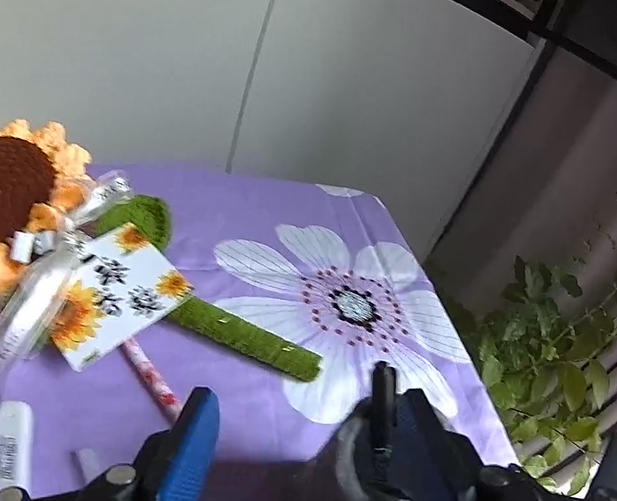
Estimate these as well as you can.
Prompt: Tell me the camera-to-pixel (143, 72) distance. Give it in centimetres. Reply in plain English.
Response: Pixel (143, 72) is at a depth of 54 centimeters.

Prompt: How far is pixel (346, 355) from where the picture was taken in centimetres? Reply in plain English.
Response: The camera sees pixel (346, 355) at a depth of 32 centimeters.

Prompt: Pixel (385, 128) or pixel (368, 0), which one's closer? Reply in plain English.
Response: Of pixel (368, 0) and pixel (385, 128), the camera is closer to pixel (368, 0).

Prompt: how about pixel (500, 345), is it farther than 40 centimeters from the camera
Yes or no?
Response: Yes

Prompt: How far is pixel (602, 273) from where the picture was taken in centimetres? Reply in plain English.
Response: Pixel (602, 273) has a depth from the camera of 57 centimeters.

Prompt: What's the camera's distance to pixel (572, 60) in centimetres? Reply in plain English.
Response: Relative to the camera, pixel (572, 60) sits at a depth of 64 centimeters.

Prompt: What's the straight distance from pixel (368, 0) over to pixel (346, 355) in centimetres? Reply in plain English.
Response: Straight-line distance, pixel (368, 0) to pixel (346, 355): 55 centimeters.

